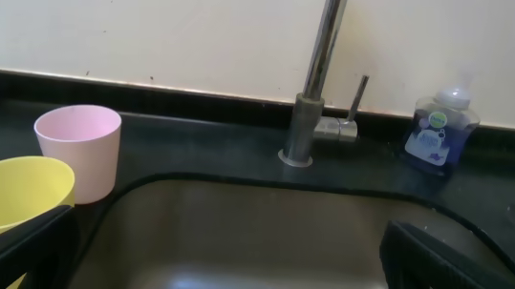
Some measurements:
### How far is the yellow cup at 7,210 from where the picture was taken, in centimeters? A rough figure will do.
23 centimeters

### do i go right to grab the soap bottle at 440,130? (yes/no)
yes

### Identify whether the tall faucet at 322,60 is left or right of the gripper in the image.
right

### From the tips of the fingers, how far is it to the pink cup at 79,153, in centimeters? A rough figure will do.
21 centimeters

### How far laterally do the gripper fingers have to travel to be aligned with the yellow cup at 7,210, in centimeters? A rough figure will do.
left by 18 centimeters

